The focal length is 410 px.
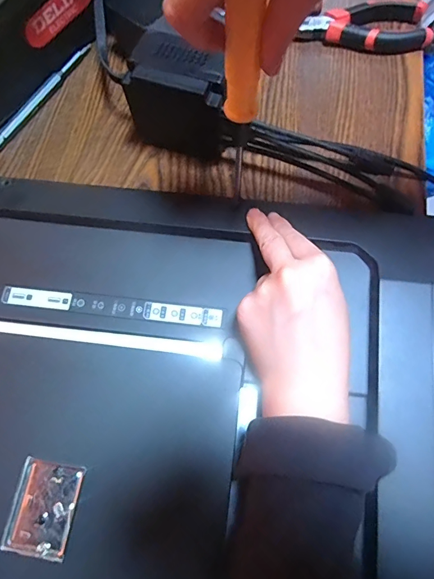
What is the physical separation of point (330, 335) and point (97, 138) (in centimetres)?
27.6

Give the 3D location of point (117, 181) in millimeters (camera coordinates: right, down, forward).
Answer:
(-86, -94, 361)

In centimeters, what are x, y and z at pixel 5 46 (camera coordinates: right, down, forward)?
(-18.8, -21.6, 37.5)

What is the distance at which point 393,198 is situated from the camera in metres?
0.323

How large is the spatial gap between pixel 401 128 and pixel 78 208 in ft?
0.940

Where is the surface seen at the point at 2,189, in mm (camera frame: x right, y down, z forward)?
(-172, -80, 333)

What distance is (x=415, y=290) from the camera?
282 millimetres

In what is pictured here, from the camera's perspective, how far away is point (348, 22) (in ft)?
1.289

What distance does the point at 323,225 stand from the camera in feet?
1.034

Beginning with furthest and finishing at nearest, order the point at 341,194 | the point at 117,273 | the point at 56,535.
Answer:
the point at 341,194
the point at 117,273
the point at 56,535

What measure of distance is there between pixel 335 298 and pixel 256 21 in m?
0.150

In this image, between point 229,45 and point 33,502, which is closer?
point 229,45

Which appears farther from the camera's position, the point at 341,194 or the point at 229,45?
the point at 341,194

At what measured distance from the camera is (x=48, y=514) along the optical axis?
24.0 centimetres

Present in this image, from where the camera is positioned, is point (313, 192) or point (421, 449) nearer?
point (421, 449)

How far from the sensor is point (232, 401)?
26.5 centimetres

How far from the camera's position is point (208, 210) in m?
0.317

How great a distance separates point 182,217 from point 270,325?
0.116m

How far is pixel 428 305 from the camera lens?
27.9 centimetres

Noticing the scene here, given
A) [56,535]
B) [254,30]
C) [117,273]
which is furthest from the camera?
[117,273]

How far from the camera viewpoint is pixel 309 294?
0.245 m

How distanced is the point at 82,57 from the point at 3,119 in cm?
9.6

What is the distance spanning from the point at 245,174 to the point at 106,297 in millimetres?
160
